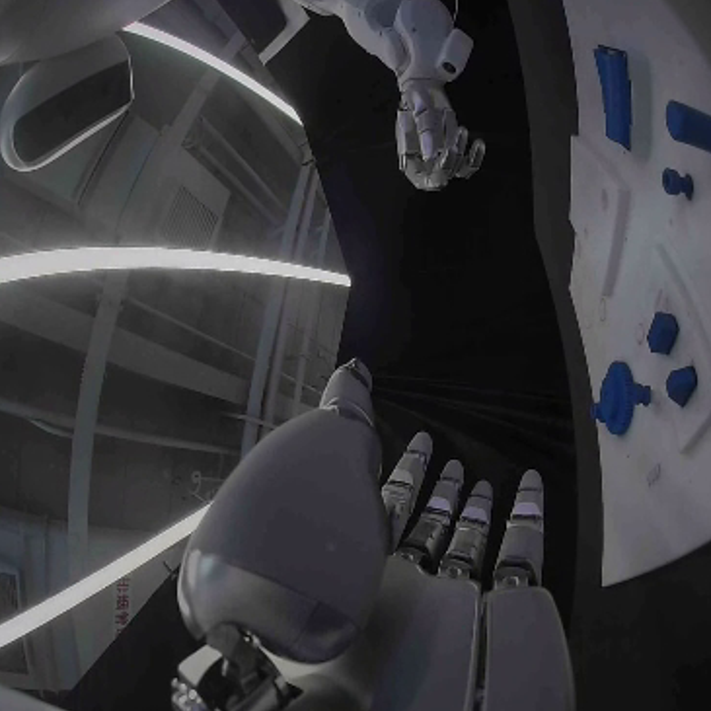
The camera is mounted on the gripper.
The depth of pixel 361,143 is 134.7 cm.
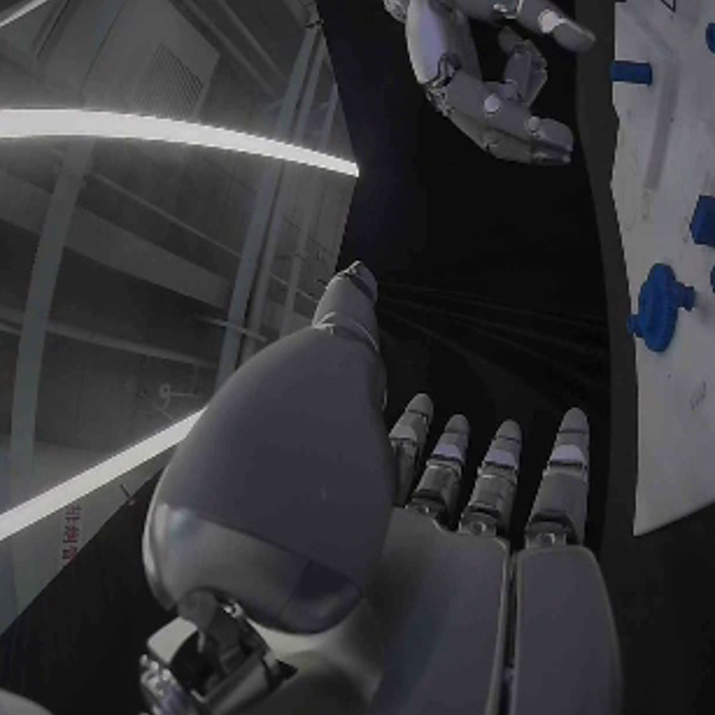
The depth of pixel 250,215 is 278.8 cm.
